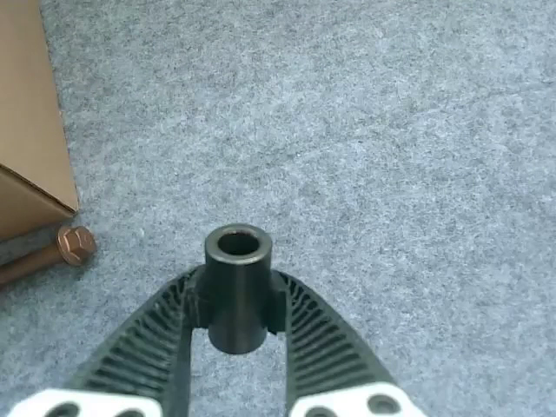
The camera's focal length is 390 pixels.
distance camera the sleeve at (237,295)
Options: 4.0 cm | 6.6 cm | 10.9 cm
10.9 cm
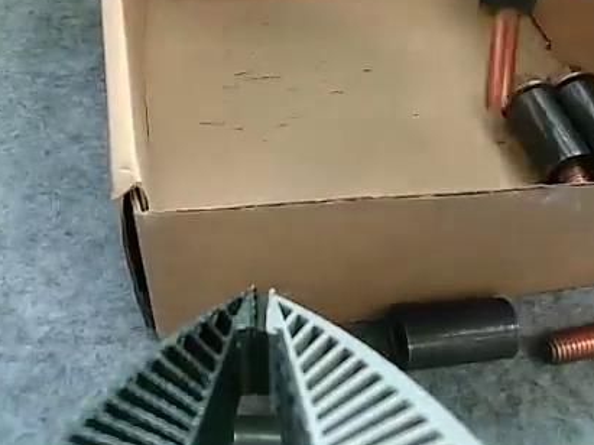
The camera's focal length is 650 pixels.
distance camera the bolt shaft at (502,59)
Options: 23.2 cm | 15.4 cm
23.2 cm
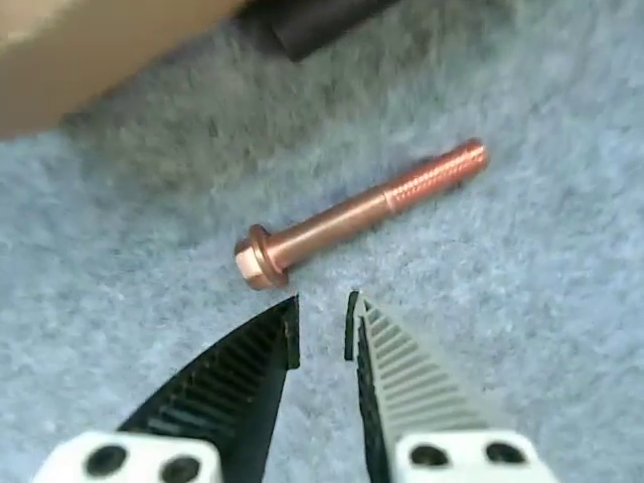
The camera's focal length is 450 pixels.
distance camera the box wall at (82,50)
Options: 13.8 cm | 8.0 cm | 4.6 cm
8.0 cm
